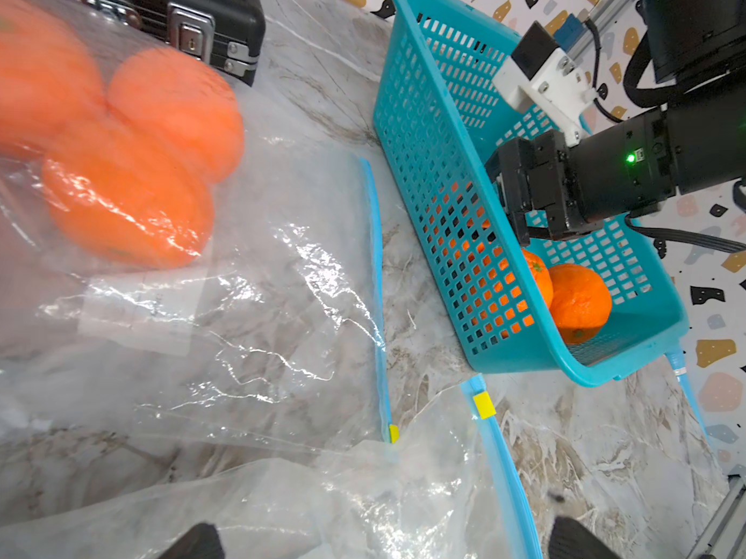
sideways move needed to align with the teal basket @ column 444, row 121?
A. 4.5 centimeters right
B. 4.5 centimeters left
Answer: A. 4.5 centimeters right
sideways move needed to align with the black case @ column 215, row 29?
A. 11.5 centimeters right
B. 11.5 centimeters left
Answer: B. 11.5 centimeters left
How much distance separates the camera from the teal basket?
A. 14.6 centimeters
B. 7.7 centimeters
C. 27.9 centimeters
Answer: C. 27.9 centimeters
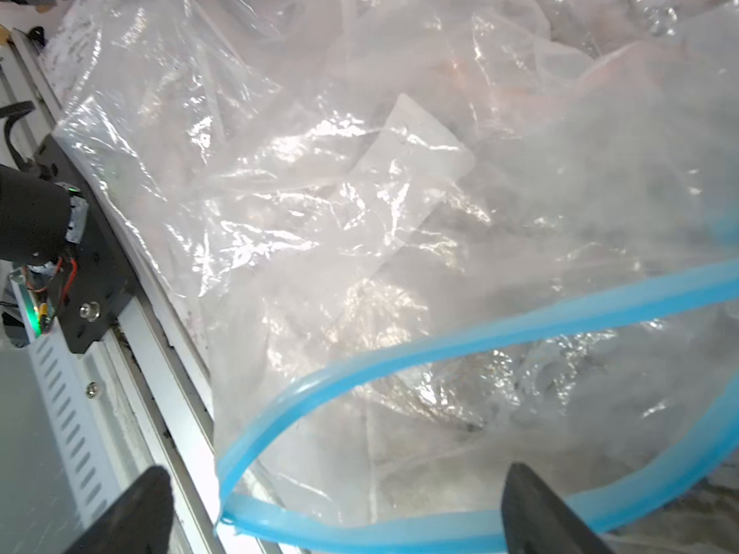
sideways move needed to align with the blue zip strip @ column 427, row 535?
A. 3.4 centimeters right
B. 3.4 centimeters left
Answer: A. 3.4 centimeters right
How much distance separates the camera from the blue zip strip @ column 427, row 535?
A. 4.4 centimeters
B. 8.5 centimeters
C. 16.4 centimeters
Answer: C. 16.4 centimeters
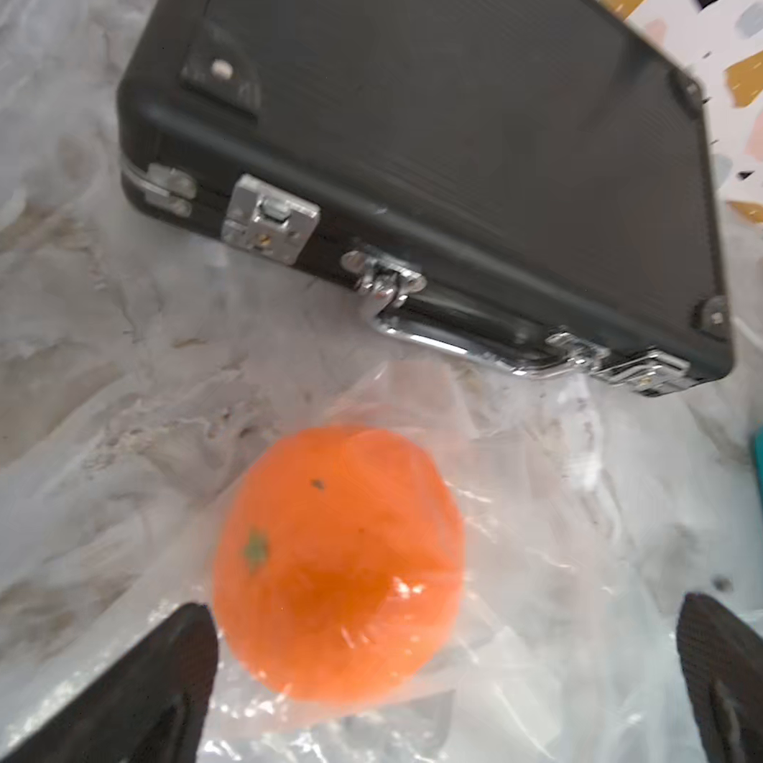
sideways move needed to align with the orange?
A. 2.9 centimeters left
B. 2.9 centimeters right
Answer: A. 2.9 centimeters left
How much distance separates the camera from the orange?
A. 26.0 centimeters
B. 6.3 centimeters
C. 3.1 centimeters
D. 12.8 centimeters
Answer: D. 12.8 centimeters
